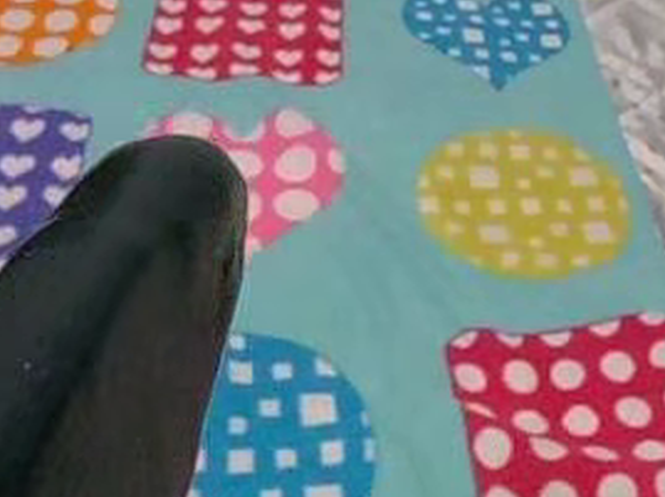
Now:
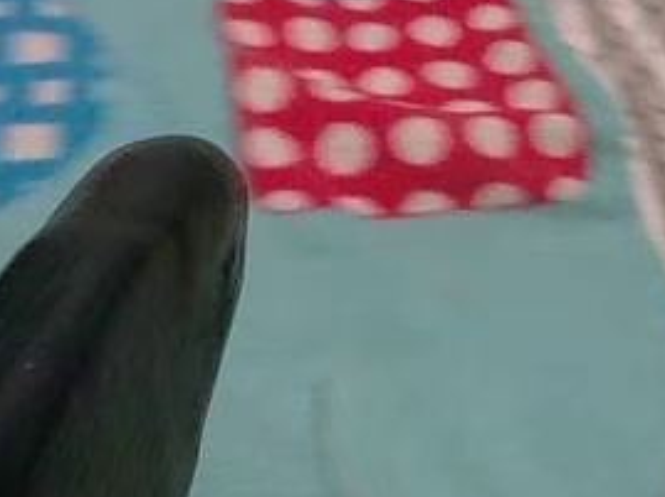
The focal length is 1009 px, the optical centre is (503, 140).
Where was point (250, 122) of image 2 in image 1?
[482, 478]
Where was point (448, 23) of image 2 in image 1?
[629, 360]
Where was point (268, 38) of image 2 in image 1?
[488, 386]
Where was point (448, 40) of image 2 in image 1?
[630, 378]
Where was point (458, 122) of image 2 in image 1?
[645, 472]
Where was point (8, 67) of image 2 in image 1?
[300, 430]
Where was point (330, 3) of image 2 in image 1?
[533, 343]
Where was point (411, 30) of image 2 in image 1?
[600, 370]
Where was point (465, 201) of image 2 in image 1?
out of view
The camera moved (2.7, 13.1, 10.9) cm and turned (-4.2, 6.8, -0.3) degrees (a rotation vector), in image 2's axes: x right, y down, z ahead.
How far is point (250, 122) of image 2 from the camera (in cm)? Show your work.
Same point in image 1: (482, 478)
Lens distortion: small
With the camera's turn undone = (482, 478) rotated by (4.2, -6.8, 0.3) degrees = (361, 400)
Disparity in y = 400 - 122 = 278 px
Pixels from centre = 400 - 140 = 260 px
Depth = (focal length * move down - pixels from centre * move ahead) / disparity = (1009 * 13.1 - 260 * 10.9) / 278 = (13217.9 - 2834) / 278 = 10383.9 / 278 = 37.4 cm
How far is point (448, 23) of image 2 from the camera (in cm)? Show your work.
Same point in image 1: (629, 360)
Lens distortion: small
With the camera's turn undone = (629, 360) rotated by (4.2, -6.8, 0.3) degrees = (507, 282)
Disparity in y = 282 - 23 = 259 px
Pixels from centre = 282 - 140 = 142 px
Depth = (focal length * move down - pixels from centre * move ahead) / disparity = (1009 * 13.1 - 142 * 10.9) / 259 = (13217.9 - 1547.8) / 259 = 11670.1 / 259 = 45.1 cm
